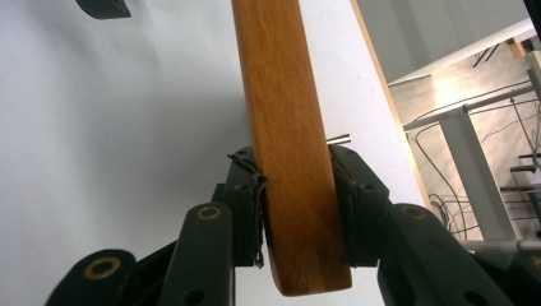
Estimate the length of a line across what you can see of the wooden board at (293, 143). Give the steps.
True size ≈ 2.3 cm
Edge pixels: (254, 150), (325, 138)
Size in pixels = √((325 − 254)² + (150 − 138)²) = 72 px
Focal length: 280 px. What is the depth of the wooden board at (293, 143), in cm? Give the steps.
Depth = focal length × true size / size in pixels = 280 × 2.3 / 72 = 8.9 cm
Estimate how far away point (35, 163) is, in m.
0.147
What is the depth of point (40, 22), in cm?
16.3
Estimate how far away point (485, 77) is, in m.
3.487
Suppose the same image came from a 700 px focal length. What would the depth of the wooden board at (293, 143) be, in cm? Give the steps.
Depth = focal length × true size / size in pixels = 700 × 2.3 / 72 = 22.4 cm
